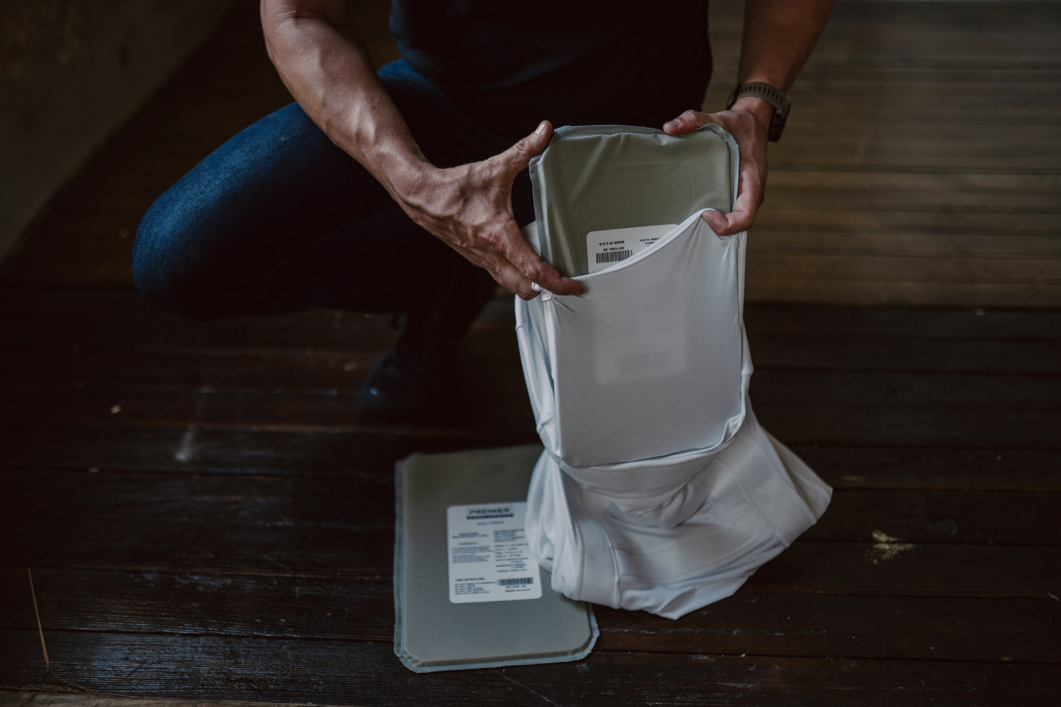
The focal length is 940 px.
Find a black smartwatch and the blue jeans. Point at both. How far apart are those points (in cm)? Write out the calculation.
Black smartwatch: at (770, 99), depth: about 109.5 cm
Blue jeans: at (314, 224), depth: about 114.7 cm
Difference across the image: about 56.3 cm
Depth difference = 114.7 - 109.5 = 5.2 cm
Total distance = sqrt(difference across the image^2 + depth difference^2) = sqrt(56.3^2 + 5.2^2) = 56.5 cm
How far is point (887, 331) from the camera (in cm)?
156.2
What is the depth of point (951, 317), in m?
1.594
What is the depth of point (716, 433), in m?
1.061
